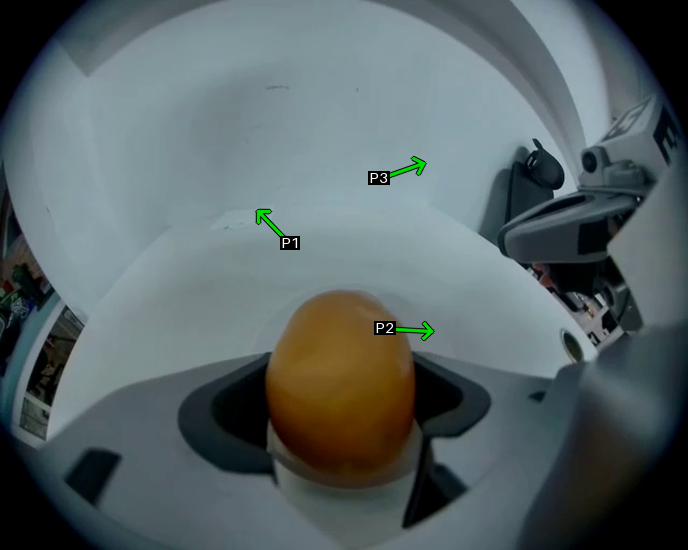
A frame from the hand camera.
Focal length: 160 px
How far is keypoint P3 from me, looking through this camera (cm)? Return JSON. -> {"answer_cm": 38.9}
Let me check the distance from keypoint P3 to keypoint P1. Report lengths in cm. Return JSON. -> {"answer_cm": 46.5}
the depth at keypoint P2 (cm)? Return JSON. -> {"answer_cm": 14.4}
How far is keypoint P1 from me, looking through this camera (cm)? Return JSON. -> {"answer_cm": 34.3}
